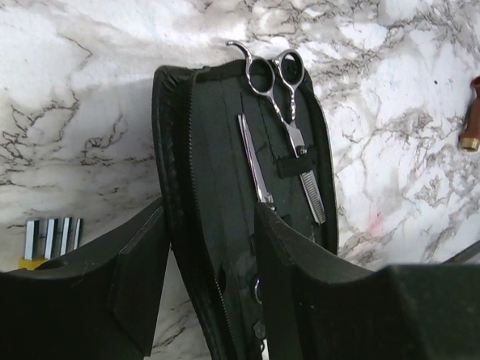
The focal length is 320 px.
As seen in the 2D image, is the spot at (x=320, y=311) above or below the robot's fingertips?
below
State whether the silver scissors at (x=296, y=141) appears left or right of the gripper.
right
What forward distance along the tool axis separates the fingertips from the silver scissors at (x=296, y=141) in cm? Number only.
9.5
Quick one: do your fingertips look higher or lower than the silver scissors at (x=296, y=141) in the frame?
lower
